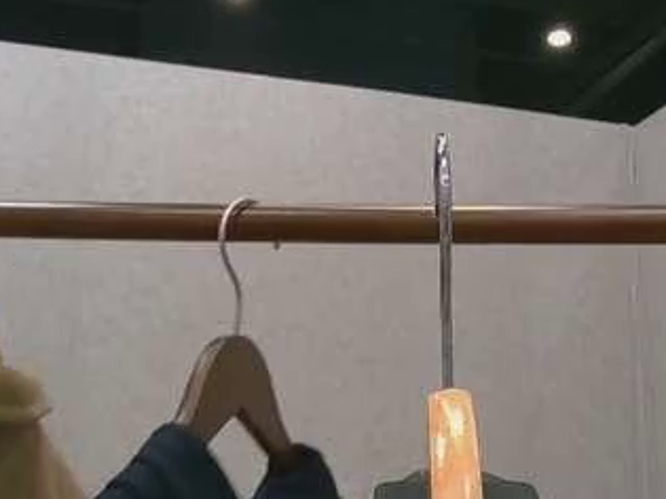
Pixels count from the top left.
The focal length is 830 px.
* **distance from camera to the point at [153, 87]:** 2.24 m
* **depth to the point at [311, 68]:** 5.39 m
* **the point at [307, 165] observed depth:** 2.26 m
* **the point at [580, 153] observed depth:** 2.41 m
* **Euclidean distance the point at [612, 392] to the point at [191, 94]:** 1.41 m
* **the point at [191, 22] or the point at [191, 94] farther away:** The point at [191, 22]
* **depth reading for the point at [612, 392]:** 2.25 m
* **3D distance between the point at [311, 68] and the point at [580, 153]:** 3.22 m
